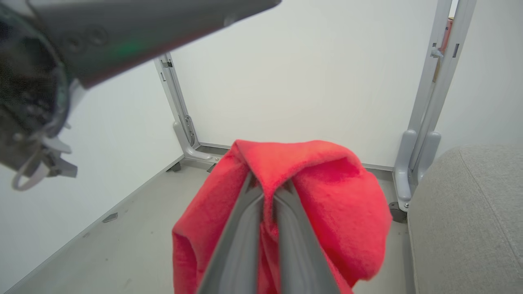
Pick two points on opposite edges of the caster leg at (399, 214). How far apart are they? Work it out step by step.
Actual span: about 6.6 cm
Edges: (395, 202), (402, 222)
Span in the image = sqrt((402 - 395)^2 + (222 - 202)^2) = 21 px
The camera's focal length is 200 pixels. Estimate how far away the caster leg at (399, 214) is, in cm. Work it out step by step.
Depth = focal length * actual span / span in the image = 200 * 6.6 / 21 = 62.9 cm
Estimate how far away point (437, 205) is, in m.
0.365
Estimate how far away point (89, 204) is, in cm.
65.5
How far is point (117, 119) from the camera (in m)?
0.700
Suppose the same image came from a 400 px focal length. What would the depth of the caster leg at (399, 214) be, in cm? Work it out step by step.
Depth = focal length * actual span / span in the image = 400 * 6.6 / 21 = 125.7 cm
